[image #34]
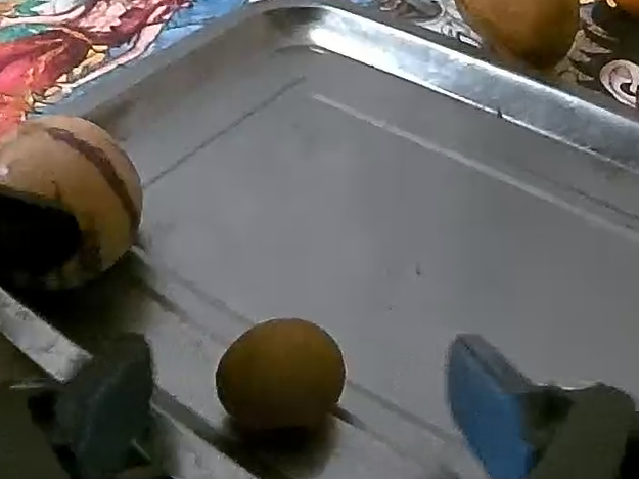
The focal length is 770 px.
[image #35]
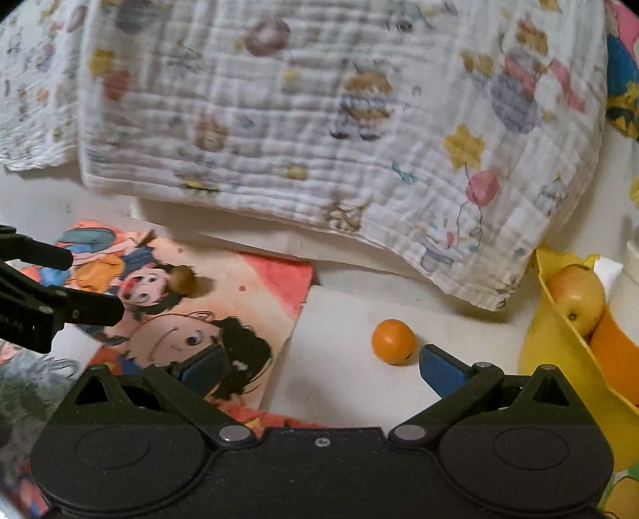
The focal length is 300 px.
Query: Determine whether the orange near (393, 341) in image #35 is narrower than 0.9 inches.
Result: No
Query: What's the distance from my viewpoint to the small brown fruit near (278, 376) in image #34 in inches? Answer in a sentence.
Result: The estimated depth of the small brown fruit near (278, 376) in image #34 from the camera is 6.6 inches.
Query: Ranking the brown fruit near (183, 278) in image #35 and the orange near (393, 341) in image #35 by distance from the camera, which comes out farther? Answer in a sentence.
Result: Of the brown fruit near (183, 278) in image #35 and the orange near (393, 341) in image #35, the one sitting further away is the brown fruit.
